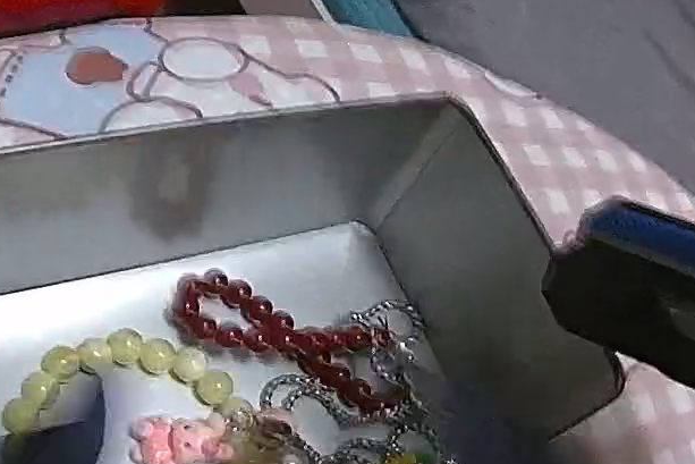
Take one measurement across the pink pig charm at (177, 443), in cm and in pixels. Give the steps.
Real size ≈ 2.5 cm
Endpoints: (132, 446), (230, 441)
Size in pixels = √((230 - 132)² + (446 - 441)²) = 98 px
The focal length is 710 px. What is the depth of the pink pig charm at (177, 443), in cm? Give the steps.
Depth = focal length × real size / size in pixels = 710 × 2.5 / 98 = 18.1 cm
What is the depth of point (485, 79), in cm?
31.4
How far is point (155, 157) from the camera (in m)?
0.158
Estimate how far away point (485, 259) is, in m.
0.187
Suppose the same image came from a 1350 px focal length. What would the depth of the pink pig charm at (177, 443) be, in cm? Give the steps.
Depth = focal length × real size / size in pixels = 1350 × 2.5 / 98 = 34.4 cm
